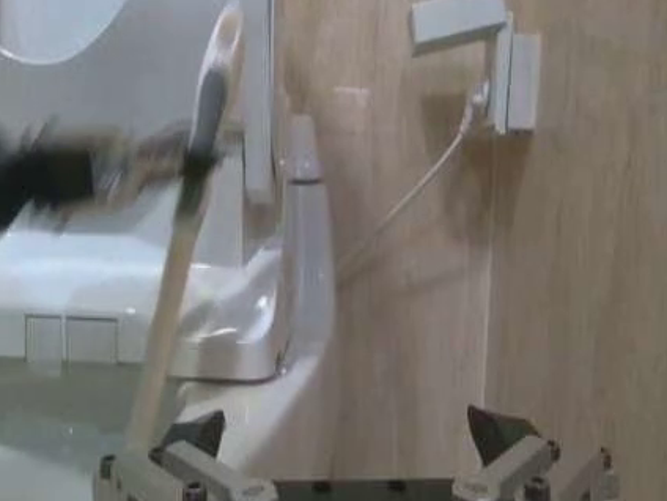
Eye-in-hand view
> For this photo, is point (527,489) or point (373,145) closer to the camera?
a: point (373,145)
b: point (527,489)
b: point (527,489)
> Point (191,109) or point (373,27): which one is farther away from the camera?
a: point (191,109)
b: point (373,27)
b: point (373,27)
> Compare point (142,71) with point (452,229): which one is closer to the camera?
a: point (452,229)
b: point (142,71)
b: point (142,71)
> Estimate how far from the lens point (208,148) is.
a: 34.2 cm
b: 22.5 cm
a: 34.2 cm
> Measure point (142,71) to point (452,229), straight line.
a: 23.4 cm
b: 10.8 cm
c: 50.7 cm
c: 50.7 cm
